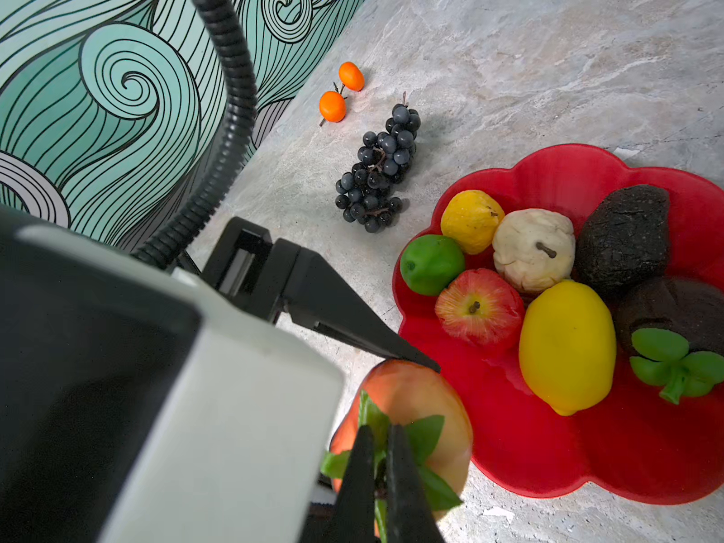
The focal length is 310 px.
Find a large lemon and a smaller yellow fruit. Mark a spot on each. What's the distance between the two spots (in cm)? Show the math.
Large lemon: pixel (567, 351), depth ≈ 20.5 cm
Smaller yellow fruit: pixel (473, 213), depth ≈ 26.7 cm
Offset in the image plane ≈ 10.6 cm
Depth offset = 26.7 - 20.5 = 6.2 cm
Straight-line distance = √(offset in the image plane² + depth offset²) = √(10.6² + 6.2²) = 12.3 cm
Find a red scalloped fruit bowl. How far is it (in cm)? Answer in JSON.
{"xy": [658, 451], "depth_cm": 18.8}
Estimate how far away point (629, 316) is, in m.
0.20
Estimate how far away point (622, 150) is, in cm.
30.0
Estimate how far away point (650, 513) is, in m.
0.20
